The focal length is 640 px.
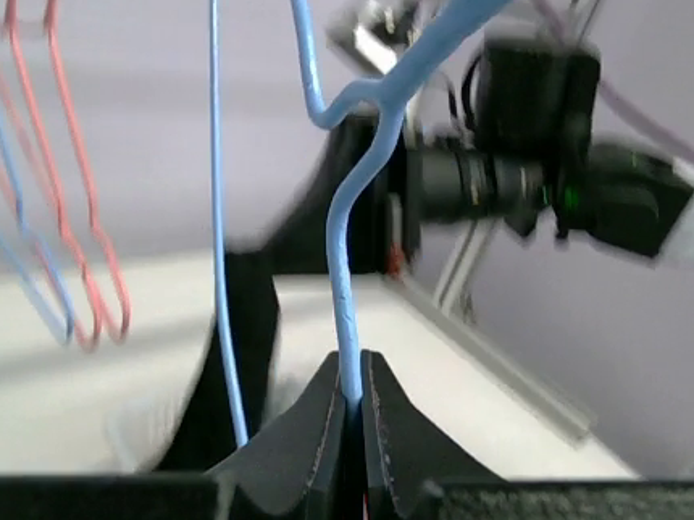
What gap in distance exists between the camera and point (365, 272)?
0.39 metres

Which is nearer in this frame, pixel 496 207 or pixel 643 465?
pixel 496 207

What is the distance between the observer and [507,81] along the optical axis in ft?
1.23

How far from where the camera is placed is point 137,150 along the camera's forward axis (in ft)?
2.96

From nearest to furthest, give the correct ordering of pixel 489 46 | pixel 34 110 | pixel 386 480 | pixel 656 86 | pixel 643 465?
pixel 386 480 < pixel 489 46 < pixel 34 110 < pixel 656 86 < pixel 643 465

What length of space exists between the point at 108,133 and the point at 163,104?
0.09 meters

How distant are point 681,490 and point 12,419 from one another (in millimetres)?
742

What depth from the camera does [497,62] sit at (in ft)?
1.22

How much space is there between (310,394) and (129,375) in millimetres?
706

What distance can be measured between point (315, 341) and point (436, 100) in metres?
0.49

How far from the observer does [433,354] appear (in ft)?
3.23

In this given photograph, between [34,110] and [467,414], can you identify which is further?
[467,414]

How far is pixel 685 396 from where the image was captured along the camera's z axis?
2.792ft

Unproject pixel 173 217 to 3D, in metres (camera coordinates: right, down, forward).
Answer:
(-0.271, -0.066, 1.000)

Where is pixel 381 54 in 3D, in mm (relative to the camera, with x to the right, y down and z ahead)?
(20, -117, 365)

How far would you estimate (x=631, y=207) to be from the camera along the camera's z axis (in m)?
0.39

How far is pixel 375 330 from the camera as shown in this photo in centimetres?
99.7

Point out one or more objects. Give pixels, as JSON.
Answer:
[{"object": "blue hanger", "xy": [339, 249]}]
